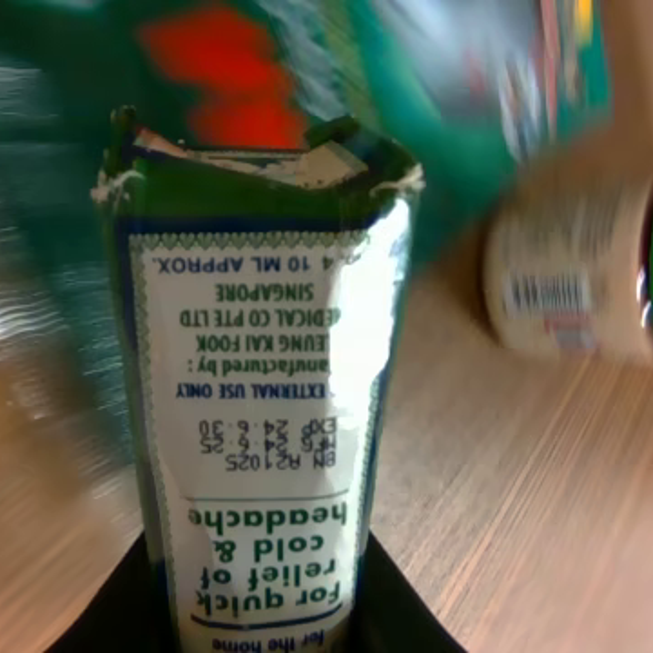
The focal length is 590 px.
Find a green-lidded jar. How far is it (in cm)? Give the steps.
Location: (635, 265)
Opposite edges: (632, 184), (635, 358)
Size in pixels = sqrt((635 - 632)^2 + (358 - 184)^2) = 174 px
Actual size: about 6.4 cm
Depth = focal length * actual size / size in pixels = 590 * 6.4 / 174 = 21.7 cm
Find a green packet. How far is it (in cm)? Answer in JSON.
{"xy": [260, 236], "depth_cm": 5.3}
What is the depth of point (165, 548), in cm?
6.2
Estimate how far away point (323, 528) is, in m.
0.060
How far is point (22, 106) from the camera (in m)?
0.127
